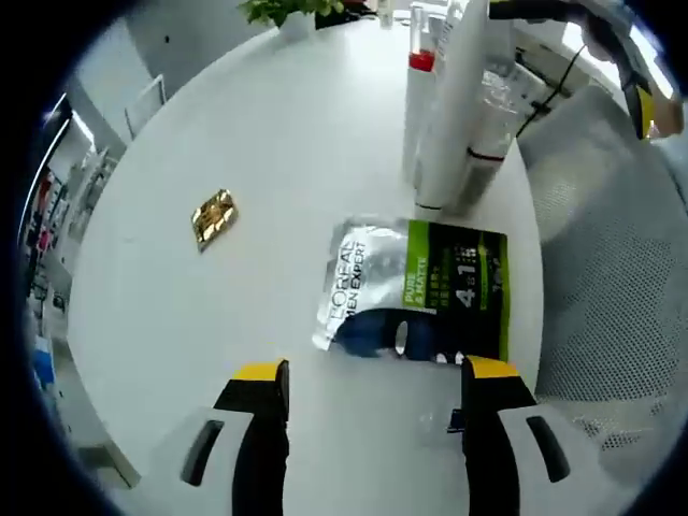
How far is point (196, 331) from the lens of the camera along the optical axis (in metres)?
0.173

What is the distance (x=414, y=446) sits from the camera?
5.23 inches

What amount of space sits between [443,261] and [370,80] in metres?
0.334

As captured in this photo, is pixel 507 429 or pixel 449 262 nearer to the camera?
pixel 507 429

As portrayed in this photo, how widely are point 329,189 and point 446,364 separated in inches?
7.38

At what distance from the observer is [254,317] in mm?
176

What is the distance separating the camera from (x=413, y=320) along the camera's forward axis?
166mm

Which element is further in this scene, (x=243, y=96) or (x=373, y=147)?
(x=243, y=96)

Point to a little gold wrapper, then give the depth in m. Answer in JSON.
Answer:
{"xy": [213, 217], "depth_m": 0.213}

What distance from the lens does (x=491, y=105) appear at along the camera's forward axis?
0.288ft

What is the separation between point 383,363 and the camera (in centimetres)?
15.9

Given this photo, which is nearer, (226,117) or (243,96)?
(226,117)

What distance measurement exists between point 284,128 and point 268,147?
0.040 m

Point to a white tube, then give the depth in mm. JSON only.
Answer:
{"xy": [461, 102], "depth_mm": 74}

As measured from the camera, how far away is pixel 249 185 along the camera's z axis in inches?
8.83

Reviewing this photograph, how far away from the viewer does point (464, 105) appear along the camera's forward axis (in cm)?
7.5

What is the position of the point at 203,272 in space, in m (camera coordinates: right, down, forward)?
(-0.169, 0.009, 0.193)

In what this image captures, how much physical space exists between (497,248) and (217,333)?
0.267 metres

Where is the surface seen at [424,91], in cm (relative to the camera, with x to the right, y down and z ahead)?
(3.7, -10.7, 10.9)

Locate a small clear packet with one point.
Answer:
[442, 419]
